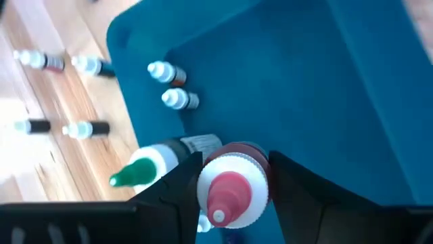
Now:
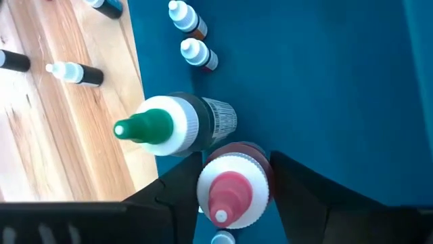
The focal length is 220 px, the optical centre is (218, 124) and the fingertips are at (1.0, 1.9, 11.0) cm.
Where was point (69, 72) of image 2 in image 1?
[81, 131]
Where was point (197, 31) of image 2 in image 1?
[176, 81]
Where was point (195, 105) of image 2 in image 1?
[172, 149]
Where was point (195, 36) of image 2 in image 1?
[175, 85]
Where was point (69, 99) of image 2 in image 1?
[84, 151]
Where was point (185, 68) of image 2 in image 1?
[171, 112]
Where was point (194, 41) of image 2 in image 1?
[172, 91]
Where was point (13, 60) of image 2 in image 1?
[37, 126]
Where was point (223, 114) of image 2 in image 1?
[203, 147]
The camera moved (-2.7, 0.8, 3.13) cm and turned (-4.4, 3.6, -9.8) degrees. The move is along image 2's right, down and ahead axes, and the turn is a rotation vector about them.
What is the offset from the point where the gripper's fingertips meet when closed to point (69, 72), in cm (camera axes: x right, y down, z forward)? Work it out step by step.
Same point in image 1: (81, 131)
Lens distortion: small
Corrected for the turn = (81, 131) rotated by (4.4, -3.6, 9.8) degrees = (63, 88)
Disparity in y = 88 - 72 = 16 px
Pixels from centre = 88 - 124 = -36 px
Depth = (focal length * move down - pixels from centre * move ahead) / disparity = (220 * 0.8 - (-36) * 3.13) / 16 = (176 - (-112.68)) / 16 = 288.68 / 16 = 18.0 cm
Right of the camera = (x - centre x) * depth / focal length = (69 - 218) * 18.0 / 220 = -12.2 cm
Down from the camera = (y - centre y) * depth / focal length = (72 - 124) * 18.0 / 220 = -4.3 cm
Offset = (right, down, depth) - fingertips = (-12.2, -4.3, 18.0) - (1.0, 1.9, 11.0) = (-13.2, -6.2, 7.0) cm
Between the fingers? no
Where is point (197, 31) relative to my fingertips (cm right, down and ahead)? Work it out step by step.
Same point in image 1: (176, 81)
Lens distortion: small
Corrected for the turn = (176, 81) rotated by (4.4, -3.6, 9.8) degrees = (170, 55)
Disparity in x = 170 - 197 = -27 px
Pixels from centre = 170 - 218 = -48 px
Depth = (focal length * move right - pixels from centre * move ahead) / disparity = (220 * (-2.7) - (-48) * 3.13) / (-27) = (-594 - (-150.24)) / (-27) = -443.76 / (-27) = 16.4 cm
Right of the camera = (x - centre x) * depth / focal length = (197 - 218) * 16.4 / 220 = -1.6 cm
Down from the camera = (y - centre y) * depth / focal length = (31 - 124) * 16.4 / 220 = -6.9 cm
Offset = (right, down, depth) - fingertips = (-1.6, -6.9, 16.4) - (1.0, 1.9, 11.0) = (-2.6, -8.8, 5.4) cm
Between the fingers? no
